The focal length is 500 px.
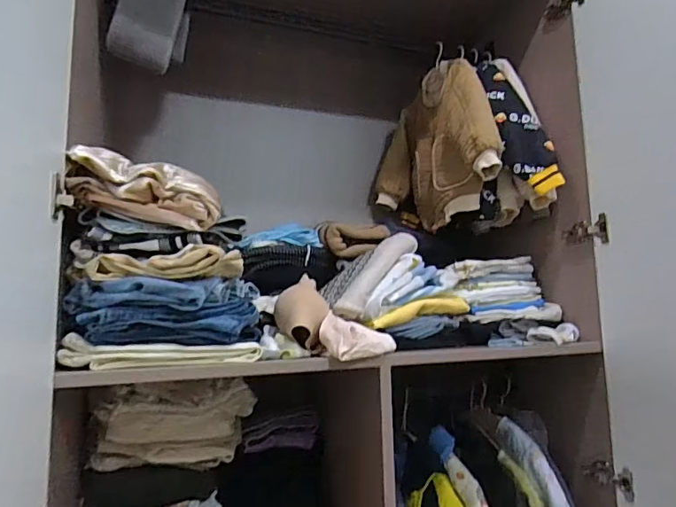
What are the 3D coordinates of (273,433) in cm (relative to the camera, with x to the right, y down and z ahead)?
(-12.5, 35.3, 99.4)

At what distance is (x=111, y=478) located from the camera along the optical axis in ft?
2.929

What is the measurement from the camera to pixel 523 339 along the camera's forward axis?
919mm

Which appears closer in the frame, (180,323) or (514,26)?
(180,323)

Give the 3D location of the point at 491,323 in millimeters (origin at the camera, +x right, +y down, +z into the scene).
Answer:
(305, 140, 974)

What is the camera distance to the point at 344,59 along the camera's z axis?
1.466m

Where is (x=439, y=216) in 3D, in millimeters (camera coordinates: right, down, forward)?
(233, -85, 1137)

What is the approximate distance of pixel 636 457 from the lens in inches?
33.87

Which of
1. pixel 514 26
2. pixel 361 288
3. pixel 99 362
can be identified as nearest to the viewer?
pixel 99 362

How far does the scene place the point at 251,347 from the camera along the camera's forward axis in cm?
76.0

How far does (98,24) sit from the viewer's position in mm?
979

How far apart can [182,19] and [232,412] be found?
808 millimetres

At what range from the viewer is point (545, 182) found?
0.952 metres

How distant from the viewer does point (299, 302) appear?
828mm

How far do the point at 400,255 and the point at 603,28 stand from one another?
1.938 feet

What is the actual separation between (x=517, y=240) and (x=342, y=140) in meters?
0.577

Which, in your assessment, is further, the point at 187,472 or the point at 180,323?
the point at 187,472

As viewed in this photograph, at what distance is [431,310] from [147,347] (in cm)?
50.2

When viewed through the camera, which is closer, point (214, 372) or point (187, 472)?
point (214, 372)

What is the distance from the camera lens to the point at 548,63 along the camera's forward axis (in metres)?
1.072

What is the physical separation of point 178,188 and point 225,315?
19.6cm

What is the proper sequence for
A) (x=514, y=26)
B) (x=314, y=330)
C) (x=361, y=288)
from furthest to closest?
(x=514, y=26) > (x=361, y=288) > (x=314, y=330)

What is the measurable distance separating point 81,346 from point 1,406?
0.602 feet
